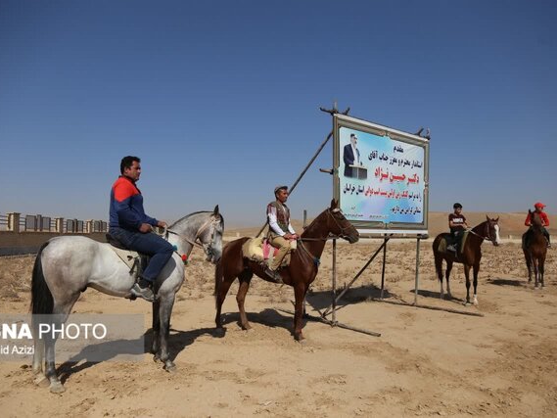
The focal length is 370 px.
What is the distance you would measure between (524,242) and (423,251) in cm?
2038

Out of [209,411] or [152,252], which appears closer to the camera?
[209,411]

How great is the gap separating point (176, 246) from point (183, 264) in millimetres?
353

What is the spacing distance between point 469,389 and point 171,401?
4.29 metres

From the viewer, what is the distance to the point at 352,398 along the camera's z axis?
5.19 meters

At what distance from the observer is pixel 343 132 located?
9.63 meters

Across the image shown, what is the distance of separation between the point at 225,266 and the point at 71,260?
4029mm

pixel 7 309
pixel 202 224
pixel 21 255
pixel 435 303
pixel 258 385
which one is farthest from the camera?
pixel 21 255

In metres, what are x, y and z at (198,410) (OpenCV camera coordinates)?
(-1.02, 2.56, 4.74)

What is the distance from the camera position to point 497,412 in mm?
4893

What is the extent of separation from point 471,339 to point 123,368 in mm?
7111

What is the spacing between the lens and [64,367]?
6.08m

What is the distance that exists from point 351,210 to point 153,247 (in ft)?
18.1

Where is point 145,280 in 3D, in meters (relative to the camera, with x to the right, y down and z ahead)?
(-2.15, 1.16, 6.04)

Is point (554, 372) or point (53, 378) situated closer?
point (53, 378)

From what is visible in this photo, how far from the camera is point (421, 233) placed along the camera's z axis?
12105 mm

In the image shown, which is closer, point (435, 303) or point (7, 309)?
point (7, 309)

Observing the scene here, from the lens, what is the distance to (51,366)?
5.24 meters

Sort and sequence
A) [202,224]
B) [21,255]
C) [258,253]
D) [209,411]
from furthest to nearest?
[21,255] → [258,253] → [202,224] → [209,411]

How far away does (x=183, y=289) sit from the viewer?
48.4 ft

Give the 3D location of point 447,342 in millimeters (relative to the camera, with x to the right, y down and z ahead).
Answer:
(3627, 2854, 8064)

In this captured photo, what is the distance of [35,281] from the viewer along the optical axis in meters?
5.24

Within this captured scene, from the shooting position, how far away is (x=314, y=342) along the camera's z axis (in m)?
7.99
